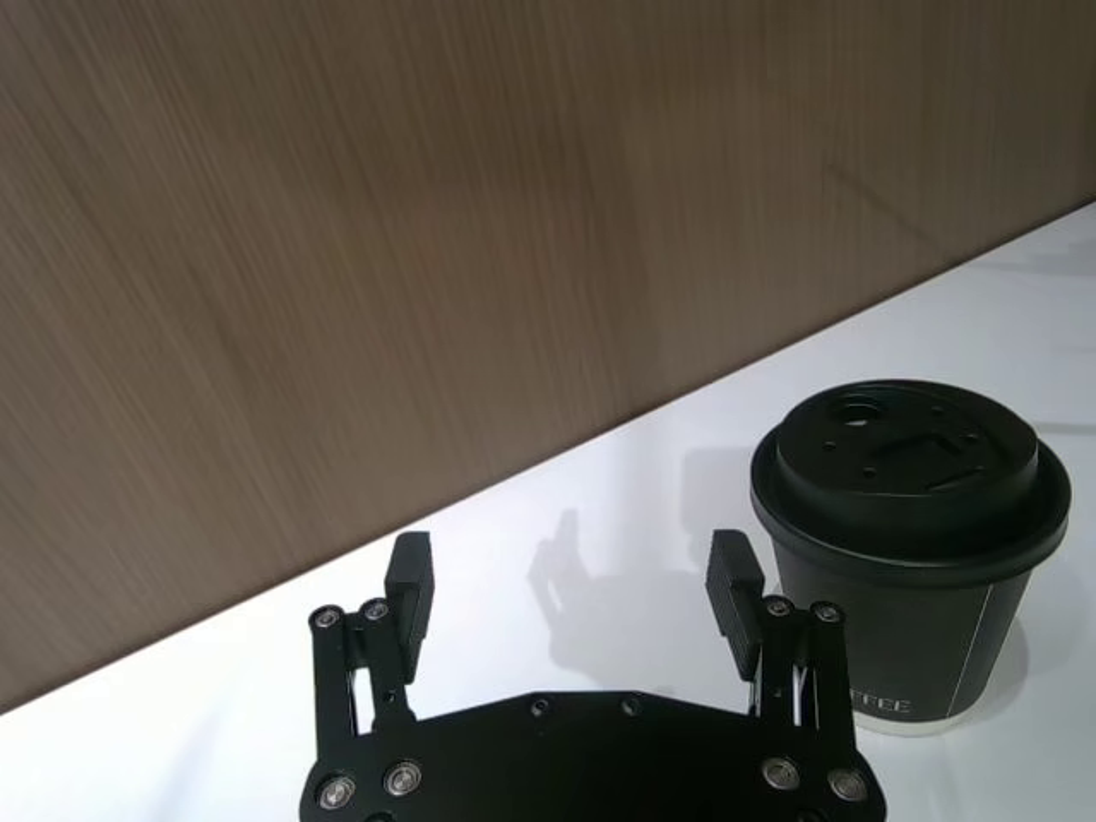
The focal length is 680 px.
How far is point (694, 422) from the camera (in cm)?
43.3
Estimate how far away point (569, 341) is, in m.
0.412
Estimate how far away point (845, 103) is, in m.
0.440
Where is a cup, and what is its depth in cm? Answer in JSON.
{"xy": [899, 548], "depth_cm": 18.4}
